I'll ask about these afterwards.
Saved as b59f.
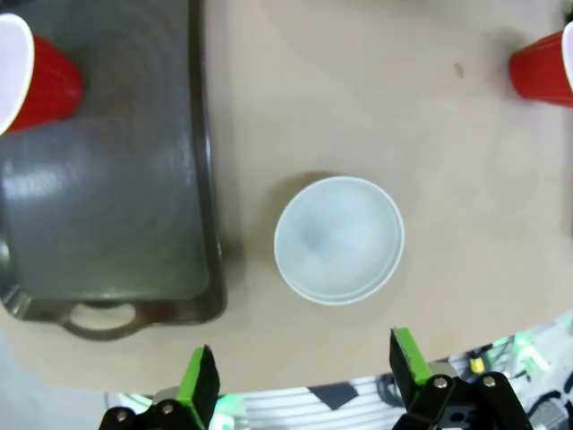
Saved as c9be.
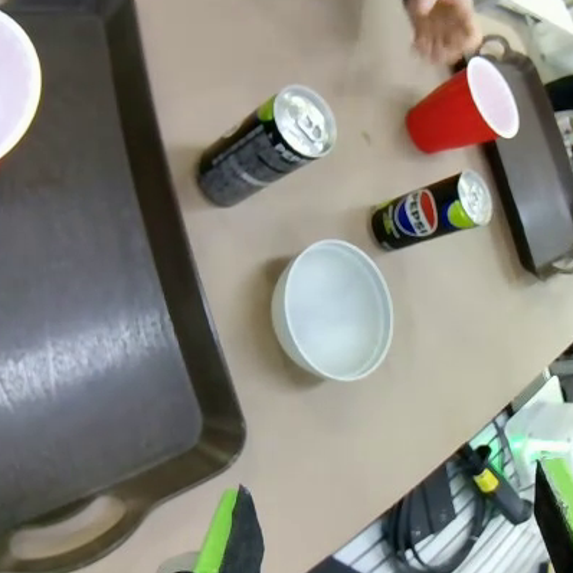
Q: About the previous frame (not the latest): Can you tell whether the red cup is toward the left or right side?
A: left
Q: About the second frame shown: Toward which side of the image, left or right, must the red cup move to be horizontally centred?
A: left
